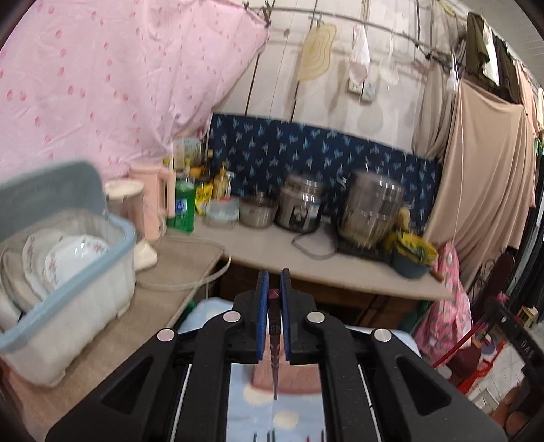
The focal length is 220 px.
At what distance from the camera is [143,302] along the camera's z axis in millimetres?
422

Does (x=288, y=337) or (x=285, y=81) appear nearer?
(x=288, y=337)

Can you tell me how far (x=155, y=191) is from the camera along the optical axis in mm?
615

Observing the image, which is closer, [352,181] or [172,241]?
[172,241]

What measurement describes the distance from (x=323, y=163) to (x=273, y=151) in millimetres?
296

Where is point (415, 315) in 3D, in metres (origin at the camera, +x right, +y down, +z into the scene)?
(0.769, 0.511, 0.888)

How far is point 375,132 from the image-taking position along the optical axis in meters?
1.155

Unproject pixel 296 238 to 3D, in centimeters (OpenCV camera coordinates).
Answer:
(11.4, 7.9, 99.4)

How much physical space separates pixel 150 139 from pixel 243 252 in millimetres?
579

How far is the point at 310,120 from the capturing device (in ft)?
3.906

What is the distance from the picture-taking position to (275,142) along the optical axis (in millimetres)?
1170

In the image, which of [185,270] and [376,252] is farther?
[376,252]

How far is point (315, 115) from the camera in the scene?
1177mm

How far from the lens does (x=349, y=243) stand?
37.12 inches

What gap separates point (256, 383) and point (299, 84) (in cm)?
140.9

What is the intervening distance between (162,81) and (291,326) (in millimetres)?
913

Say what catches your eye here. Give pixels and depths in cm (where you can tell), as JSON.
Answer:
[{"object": "pink kettle", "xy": [157, 201], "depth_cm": 63.5}, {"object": "basket", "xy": [294, 381], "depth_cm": 32.9}, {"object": "white dish bin", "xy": [63, 289]}, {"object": "dark red chopstick", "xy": [274, 362]}]

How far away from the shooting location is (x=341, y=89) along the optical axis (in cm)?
109.4
